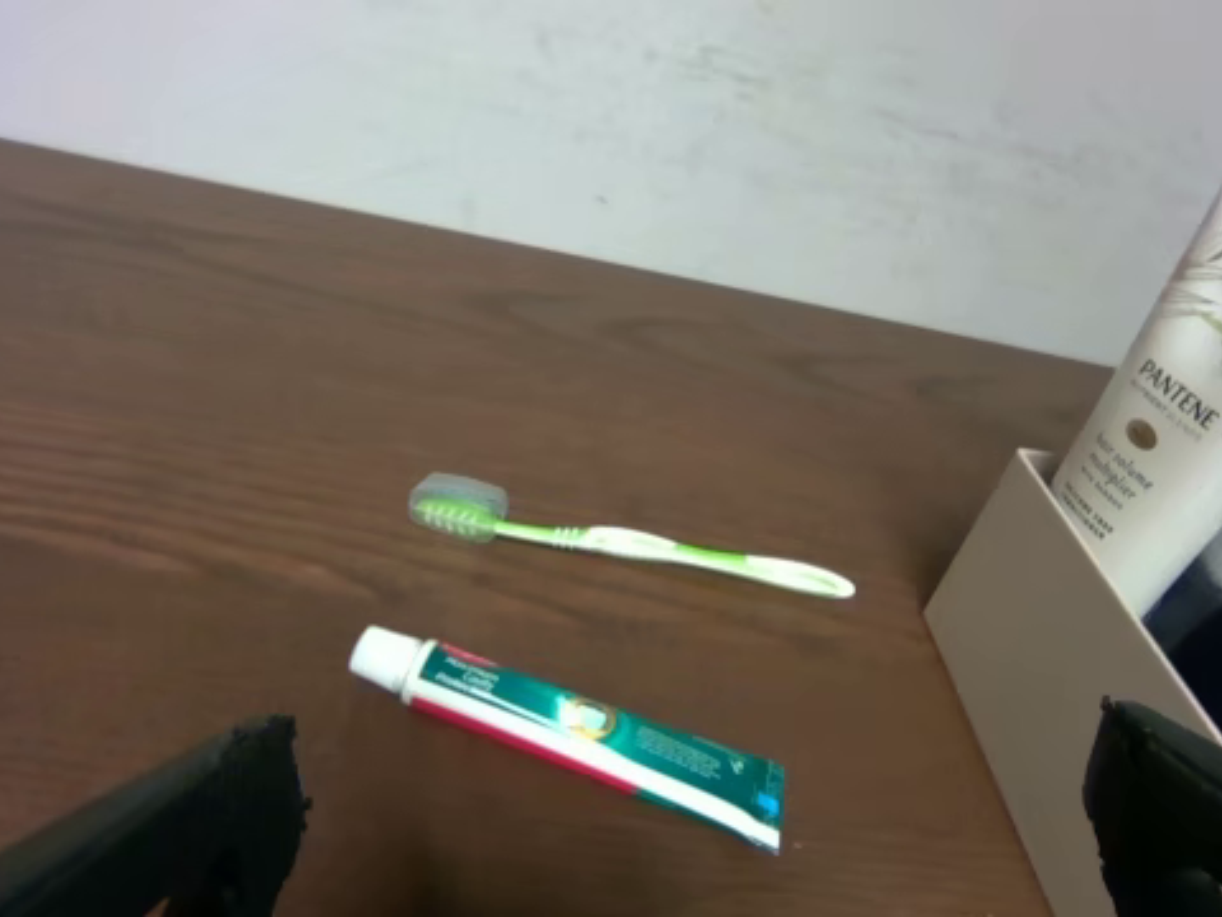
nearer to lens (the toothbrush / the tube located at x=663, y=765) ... The tube.
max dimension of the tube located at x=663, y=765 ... 14.4 cm.
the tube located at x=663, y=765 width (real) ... 2.0 cm.
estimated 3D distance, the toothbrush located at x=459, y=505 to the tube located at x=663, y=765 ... 13.5 cm.
